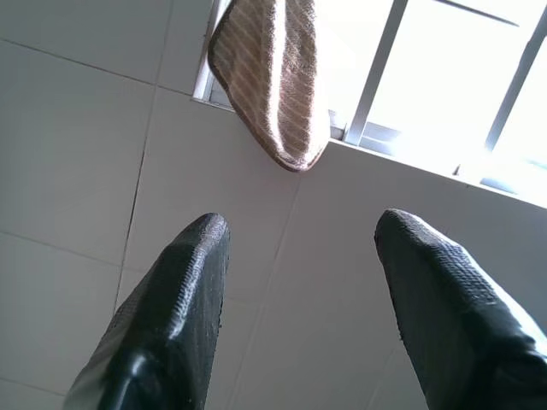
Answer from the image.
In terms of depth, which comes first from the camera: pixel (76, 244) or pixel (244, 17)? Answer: It looks like pixel (244, 17) is nearer.
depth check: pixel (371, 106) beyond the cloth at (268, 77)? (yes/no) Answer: Yes.
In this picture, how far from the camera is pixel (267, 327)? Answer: Its depth is about 47.1 centimetres.
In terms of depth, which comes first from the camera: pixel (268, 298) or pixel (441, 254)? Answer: Pixel (441, 254) is closest.
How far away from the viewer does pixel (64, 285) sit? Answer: It's about 48.1 centimetres away.
